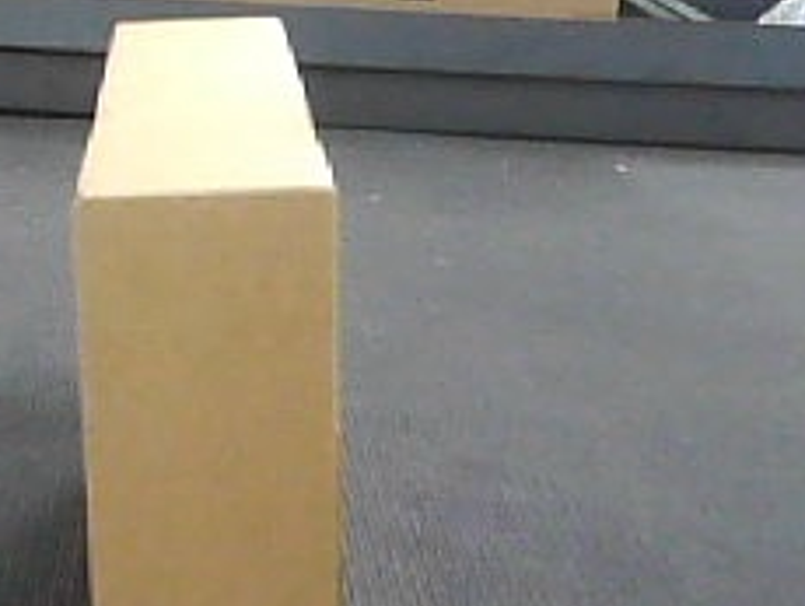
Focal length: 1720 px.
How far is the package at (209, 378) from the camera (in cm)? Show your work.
Physical size ≈ 5.3 cm
Endpoints: (83, 380), (342, 376)
Size in pixels = √((342 − 83)² + (380 − 376)²) = 259 px
Distance from the camera = focal length × physical size ÷ size in pixels = 1720 × 5.3 ÷ 259 = 35.2 cm
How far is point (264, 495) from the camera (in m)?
0.353
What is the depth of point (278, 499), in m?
0.354
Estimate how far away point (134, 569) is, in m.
0.356
